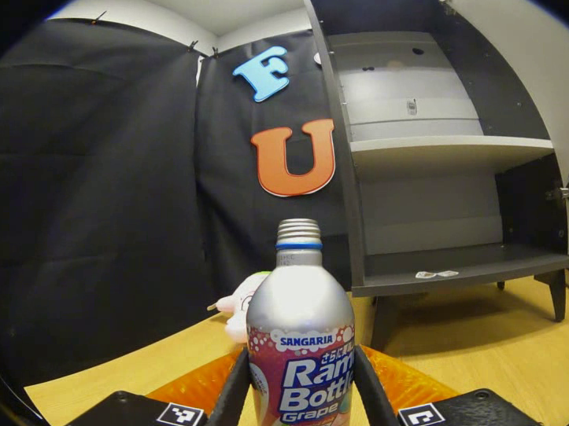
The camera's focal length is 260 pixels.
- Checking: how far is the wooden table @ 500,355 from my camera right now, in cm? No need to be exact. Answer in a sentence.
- Its depth is about 19 cm.
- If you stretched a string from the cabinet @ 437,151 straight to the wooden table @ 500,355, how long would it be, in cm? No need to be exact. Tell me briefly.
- Roughly 33 cm in a straight line.
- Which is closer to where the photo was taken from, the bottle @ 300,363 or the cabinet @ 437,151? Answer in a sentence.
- The bottle is nearer the lens.
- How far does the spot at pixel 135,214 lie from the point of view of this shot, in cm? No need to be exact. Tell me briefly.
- Close to 70 cm.
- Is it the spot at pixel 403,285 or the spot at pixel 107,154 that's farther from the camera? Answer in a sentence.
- That's the spot at pixel 107,154.
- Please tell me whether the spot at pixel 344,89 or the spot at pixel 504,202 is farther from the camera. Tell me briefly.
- Looks like the spot at pixel 344,89.
